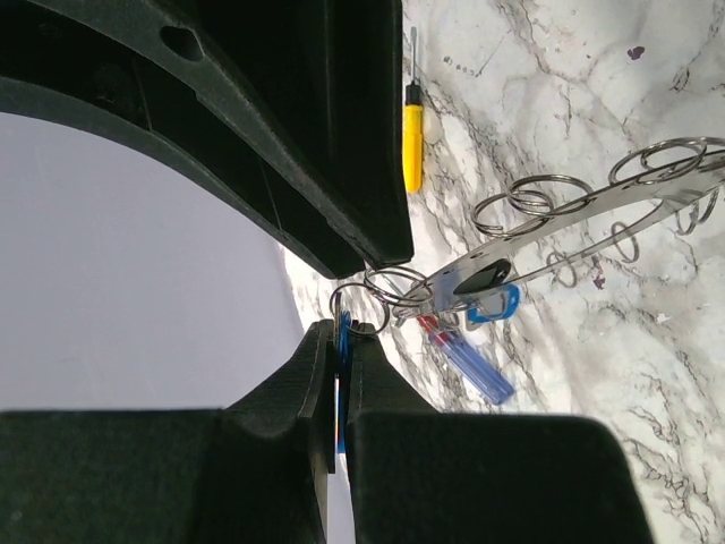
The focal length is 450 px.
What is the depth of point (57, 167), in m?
0.594
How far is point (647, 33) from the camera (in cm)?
26.8
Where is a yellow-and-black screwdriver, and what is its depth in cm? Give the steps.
Pixel: (414, 95)
Endpoints: (413, 27), (413, 192)
Size in the image = 192 − 27 = 165 px
Real size ≈ 15.2 cm
Distance = focal length × real size ÷ size in the image = 450 × 15.2 ÷ 165 = 41.5 cm
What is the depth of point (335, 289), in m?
0.598
